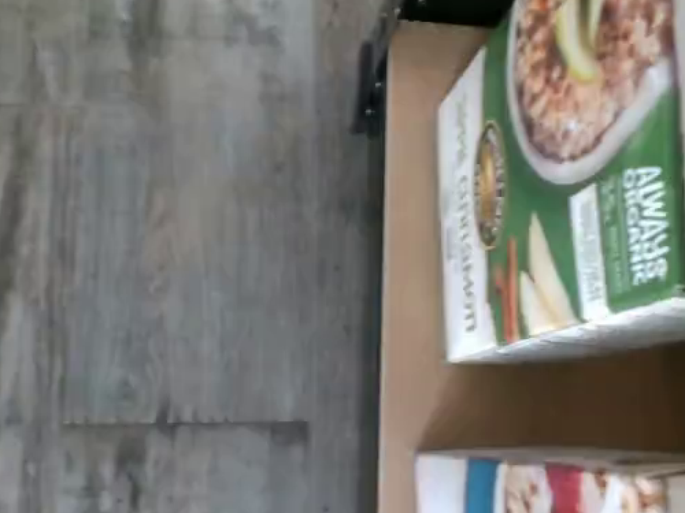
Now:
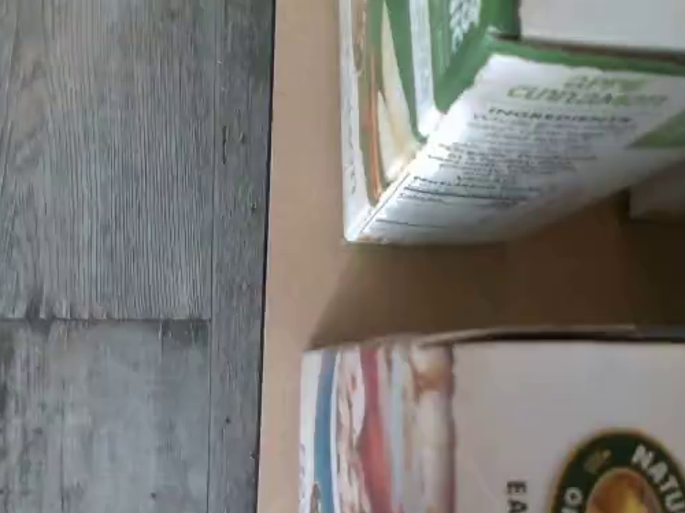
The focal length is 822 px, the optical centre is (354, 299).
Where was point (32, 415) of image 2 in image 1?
[161, 507]
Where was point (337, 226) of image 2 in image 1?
[438, 348]
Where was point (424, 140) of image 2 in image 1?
[585, 321]
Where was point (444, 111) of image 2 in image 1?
[615, 312]
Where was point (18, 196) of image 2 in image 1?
[151, 320]
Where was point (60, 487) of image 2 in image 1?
out of view
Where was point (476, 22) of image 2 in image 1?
[662, 277]
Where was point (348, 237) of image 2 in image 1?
[453, 359]
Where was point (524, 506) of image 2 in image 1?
out of view
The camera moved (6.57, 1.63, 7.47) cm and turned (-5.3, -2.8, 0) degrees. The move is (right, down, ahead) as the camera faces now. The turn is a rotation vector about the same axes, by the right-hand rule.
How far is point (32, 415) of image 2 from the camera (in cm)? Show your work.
Same point in image 1: (161, 507)
Lens distortion: small
Corrected for the turn = (161, 507) rotated by (5.3, 2.8, 0) degrees = (206, 426)
Shift in x = 206 - 32 = 174 px
Pixels from centre = 206 - 354 = -148 px
Depth = (focal length · move right - pixels from centre · move ahead) / shift = (822 · 6.57 - (-148) · 7.47) / 174 = (5400.54 - (-1105.56)) / 174 = 6506.1 / 174 = 37.4 cm
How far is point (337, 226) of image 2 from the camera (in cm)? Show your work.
Same point in image 1: (438, 348)
Lens distortion: small
Corrected for the turn = (438, 348) rotated by (5.3, 2.8, 0) degrees = (479, 272)
Shift in x = 479 - 337 = 142 px
Pixels from centre = 479 - 354 = 125 px
Depth = (focal length · move right - pixels from centre · move ahead) / shift = (822 · 6.57 - 125 · 7.47) / 142 = (5400.54 - 933.75) / 142 = 4466.79 / 142 = 31.5 cm
